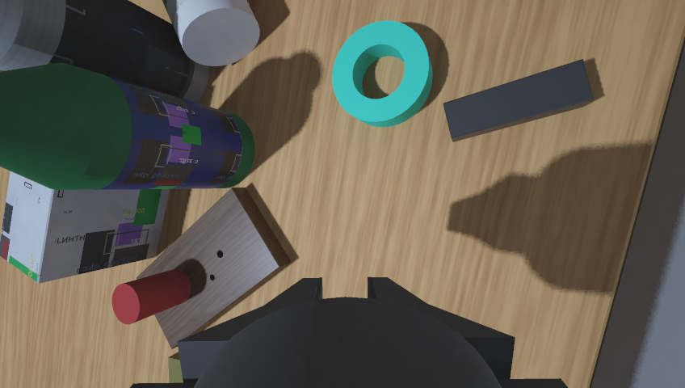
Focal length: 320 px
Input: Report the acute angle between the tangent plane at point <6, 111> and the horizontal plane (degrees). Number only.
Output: 62
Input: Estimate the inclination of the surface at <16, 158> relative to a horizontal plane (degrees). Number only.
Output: 62
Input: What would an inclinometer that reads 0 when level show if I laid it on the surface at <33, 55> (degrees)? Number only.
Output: 90
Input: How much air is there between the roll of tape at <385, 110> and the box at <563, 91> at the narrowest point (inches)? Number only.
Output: 0.5
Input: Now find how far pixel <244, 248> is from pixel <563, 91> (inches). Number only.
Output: 8.4
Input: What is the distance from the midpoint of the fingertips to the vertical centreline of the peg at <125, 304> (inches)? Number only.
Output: 7.0
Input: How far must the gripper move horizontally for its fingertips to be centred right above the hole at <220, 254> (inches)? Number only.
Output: 5.1
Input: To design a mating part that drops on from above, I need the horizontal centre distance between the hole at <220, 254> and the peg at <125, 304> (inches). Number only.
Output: 2.1
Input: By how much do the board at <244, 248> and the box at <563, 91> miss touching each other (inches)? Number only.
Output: 5.5
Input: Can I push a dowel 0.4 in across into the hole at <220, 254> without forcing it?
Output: No.
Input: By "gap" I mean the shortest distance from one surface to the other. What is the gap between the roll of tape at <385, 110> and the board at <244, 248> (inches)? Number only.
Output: 4.0
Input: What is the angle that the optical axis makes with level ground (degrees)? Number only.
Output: 68
